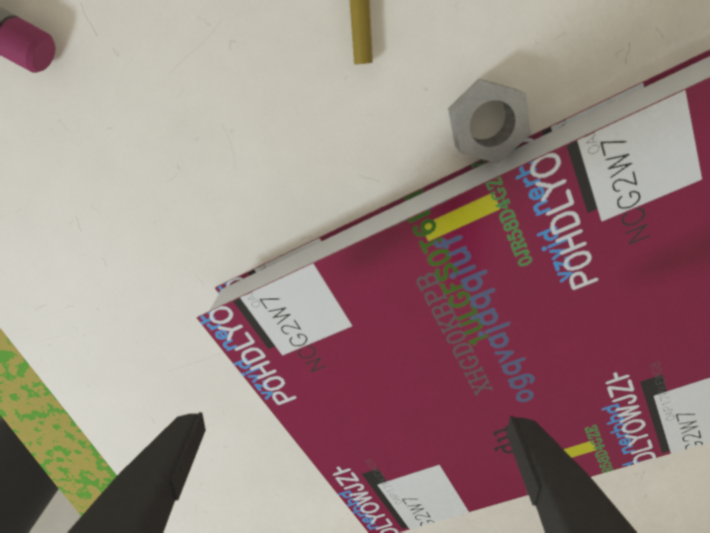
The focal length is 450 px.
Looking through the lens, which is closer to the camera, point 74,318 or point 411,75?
point 411,75

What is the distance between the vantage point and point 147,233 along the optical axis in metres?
0.15

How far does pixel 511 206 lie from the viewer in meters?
0.12

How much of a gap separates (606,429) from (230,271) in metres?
0.14

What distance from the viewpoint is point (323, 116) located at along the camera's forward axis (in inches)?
5.23

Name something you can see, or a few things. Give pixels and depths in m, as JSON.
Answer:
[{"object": "book", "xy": [498, 314], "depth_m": 0.139}, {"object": "nut", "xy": [509, 129], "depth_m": 0.126}]

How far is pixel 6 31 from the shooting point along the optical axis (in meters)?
0.12

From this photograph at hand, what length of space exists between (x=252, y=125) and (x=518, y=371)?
0.375 feet

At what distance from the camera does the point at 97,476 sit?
20.9cm

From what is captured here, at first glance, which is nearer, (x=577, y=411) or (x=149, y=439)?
(x=577, y=411)

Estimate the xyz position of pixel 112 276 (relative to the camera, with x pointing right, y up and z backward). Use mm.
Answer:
(-85, -4, -160)

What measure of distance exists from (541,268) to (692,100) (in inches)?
2.12

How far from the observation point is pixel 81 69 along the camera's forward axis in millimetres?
129

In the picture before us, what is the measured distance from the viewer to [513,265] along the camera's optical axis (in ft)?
0.43

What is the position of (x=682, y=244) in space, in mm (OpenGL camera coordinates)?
(92, 6, -127)

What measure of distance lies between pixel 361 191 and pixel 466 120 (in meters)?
0.04

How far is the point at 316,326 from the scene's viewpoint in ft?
0.47
